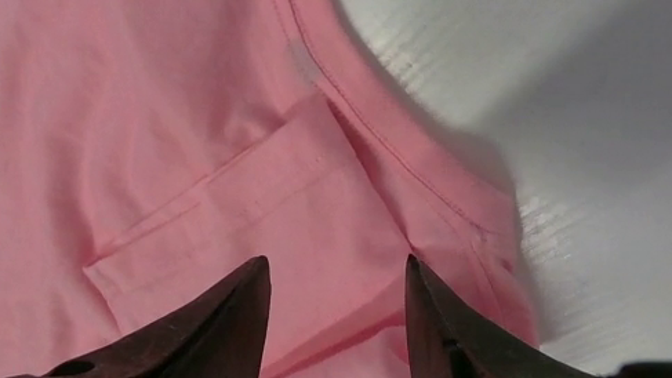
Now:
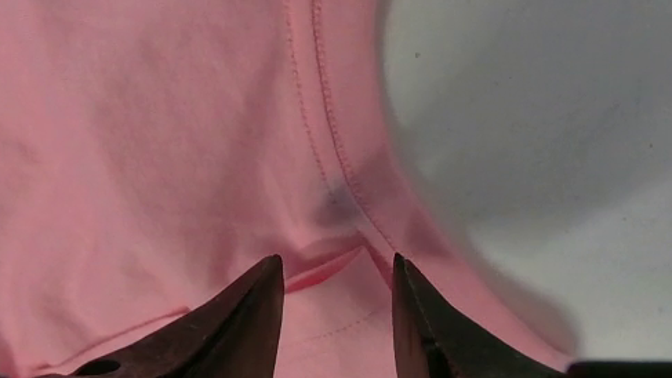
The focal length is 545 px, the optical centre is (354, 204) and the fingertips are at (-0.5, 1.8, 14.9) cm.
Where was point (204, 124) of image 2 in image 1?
out of view
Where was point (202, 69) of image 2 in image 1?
out of view
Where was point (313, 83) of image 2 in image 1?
out of view
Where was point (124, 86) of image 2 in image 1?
out of view
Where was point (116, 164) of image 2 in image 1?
[139, 35]
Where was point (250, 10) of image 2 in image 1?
out of view
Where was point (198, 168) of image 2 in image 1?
[194, 35]
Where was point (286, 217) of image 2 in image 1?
[268, 83]
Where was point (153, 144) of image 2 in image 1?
[162, 14]
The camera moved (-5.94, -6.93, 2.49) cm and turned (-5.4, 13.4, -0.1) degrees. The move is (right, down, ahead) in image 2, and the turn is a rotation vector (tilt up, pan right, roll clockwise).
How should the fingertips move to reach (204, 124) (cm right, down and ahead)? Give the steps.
In image 1: out of view, so can't triangulate
Depth by eye ≈ 14.2 cm
Right of the camera = (x − centre x) × depth / focal length = (204 − 354) × 14.2 / 545 = -3.9 cm
Down from the camera = (y − centre y) × depth / focal length = (124 − 204) × 14.2 / 545 = -2.1 cm
Offset = (right, down, depth) − fingertips = (-3.9, -2.1, 14.2) − (-0.5, 1.8, 14.9) = (-3.4, -3.9, -0.7) cm
Between the fingers? no
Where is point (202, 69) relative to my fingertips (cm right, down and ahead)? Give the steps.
In image 1: out of view, so can't triangulate
Depth by eye ≈ 13.5 cm
Right of the camera = (x − centre x) × depth / focal length = (202 − 354) × 13.5 / 545 = -3.8 cm
Down from the camera = (y − centre y) × depth / focal length = (69 − 204) × 13.5 / 545 = -3.3 cm
Offset = (right, down, depth) − fingertips = (-3.8, -3.3, 13.5) − (-0.5, 1.8, 14.9) = (-3.3, -5.1, -1.4) cm
Between the fingers? no
